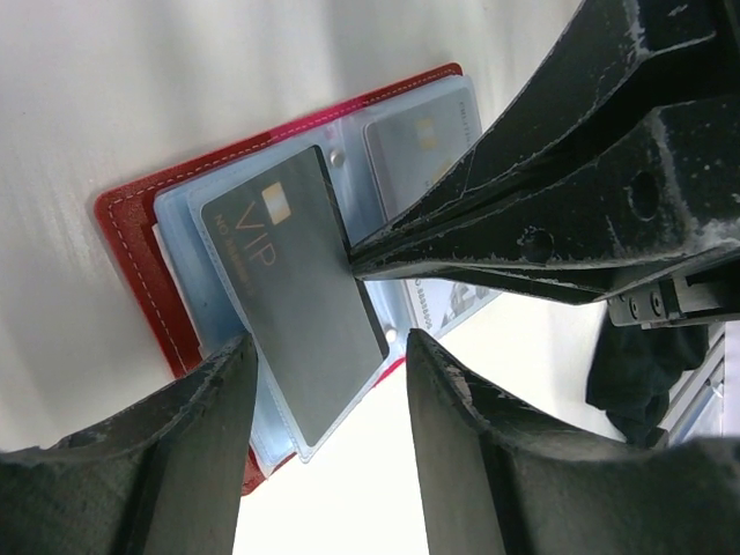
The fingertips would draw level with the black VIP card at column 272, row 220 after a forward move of three centimetres.
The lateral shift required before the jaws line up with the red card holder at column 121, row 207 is five centimetres left.
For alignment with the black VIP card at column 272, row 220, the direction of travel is left.
